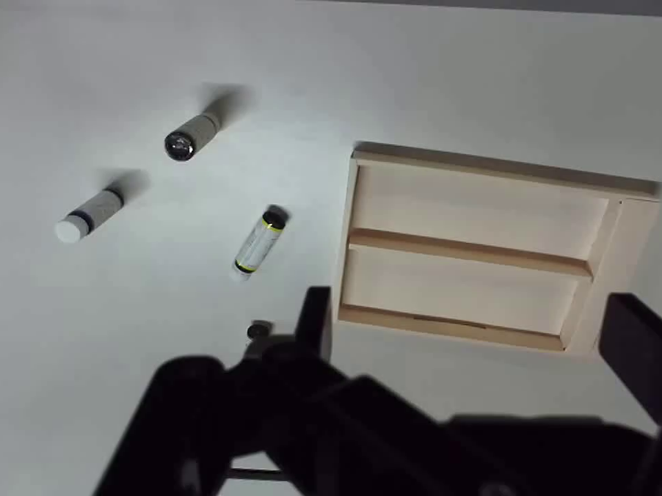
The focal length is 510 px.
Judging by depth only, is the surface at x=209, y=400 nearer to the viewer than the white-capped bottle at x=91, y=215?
yep
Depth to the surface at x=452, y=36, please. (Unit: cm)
It's 42.1 cm away.
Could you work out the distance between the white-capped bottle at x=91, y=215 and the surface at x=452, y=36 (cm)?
approx 35.3 cm
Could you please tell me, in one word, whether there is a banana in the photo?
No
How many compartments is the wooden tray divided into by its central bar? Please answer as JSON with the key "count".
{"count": 2}
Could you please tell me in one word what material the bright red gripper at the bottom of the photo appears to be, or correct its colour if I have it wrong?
Black
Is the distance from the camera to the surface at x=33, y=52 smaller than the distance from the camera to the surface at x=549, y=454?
nope
